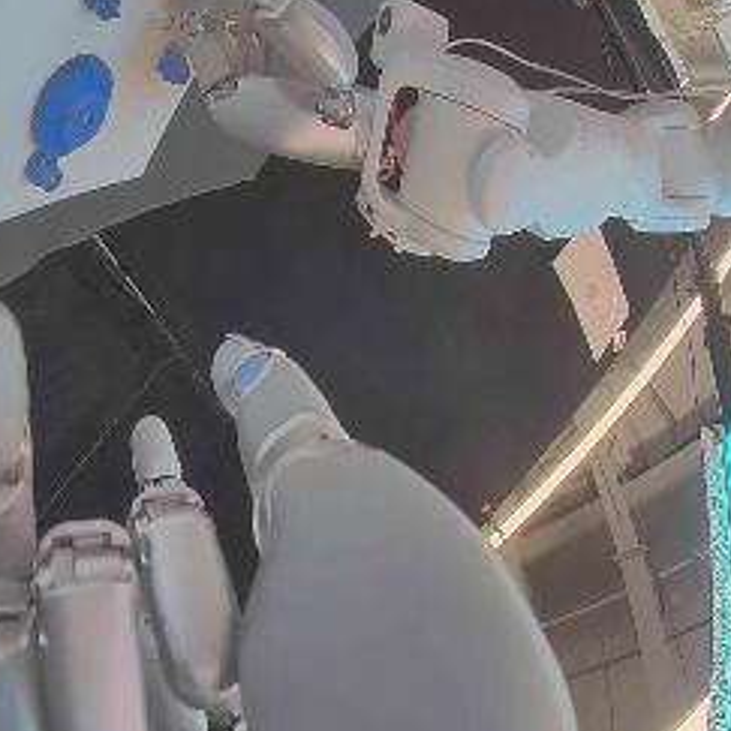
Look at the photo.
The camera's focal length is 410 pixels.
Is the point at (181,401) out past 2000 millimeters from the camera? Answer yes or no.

no

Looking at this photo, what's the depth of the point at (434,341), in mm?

1128

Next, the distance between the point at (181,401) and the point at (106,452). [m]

0.237

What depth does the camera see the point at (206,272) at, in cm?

98.6

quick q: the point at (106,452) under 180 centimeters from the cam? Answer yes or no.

yes

